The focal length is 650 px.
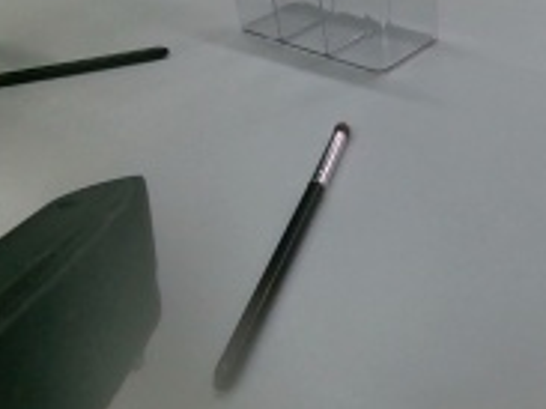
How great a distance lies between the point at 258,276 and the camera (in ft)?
0.833

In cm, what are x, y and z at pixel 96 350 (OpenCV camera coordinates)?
(-1.9, 1.6, 7.9)

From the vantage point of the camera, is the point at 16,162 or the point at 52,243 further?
the point at 16,162

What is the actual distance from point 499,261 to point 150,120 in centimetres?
20.8

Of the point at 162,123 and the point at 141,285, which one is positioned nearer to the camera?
the point at 141,285

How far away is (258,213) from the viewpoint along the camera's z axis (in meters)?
0.283

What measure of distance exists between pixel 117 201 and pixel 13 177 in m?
0.277

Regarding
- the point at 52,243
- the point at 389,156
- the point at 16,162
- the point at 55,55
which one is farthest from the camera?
the point at 55,55

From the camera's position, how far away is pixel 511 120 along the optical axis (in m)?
0.304

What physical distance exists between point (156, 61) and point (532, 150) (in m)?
0.248

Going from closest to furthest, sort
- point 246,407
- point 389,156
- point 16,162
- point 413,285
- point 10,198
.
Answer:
point 246,407, point 413,285, point 389,156, point 10,198, point 16,162

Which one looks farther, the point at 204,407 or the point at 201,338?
the point at 201,338

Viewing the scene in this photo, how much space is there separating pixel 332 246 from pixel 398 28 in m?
0.160

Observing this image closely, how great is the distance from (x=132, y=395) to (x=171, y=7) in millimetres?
346

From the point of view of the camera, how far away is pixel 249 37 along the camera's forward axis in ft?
1.424

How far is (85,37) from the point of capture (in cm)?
47.4

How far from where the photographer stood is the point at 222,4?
49.2 centimetres

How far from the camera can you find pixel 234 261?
262 millimetres

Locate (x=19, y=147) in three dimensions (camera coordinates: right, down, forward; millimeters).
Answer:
(-126, -30, 363)

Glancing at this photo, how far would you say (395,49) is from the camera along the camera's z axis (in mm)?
363

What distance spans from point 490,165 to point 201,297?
13.5 centimetres

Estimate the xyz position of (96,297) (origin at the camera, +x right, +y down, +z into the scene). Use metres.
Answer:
(-0.019, 0.010, 0.078)

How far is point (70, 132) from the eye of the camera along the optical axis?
36.8 cm
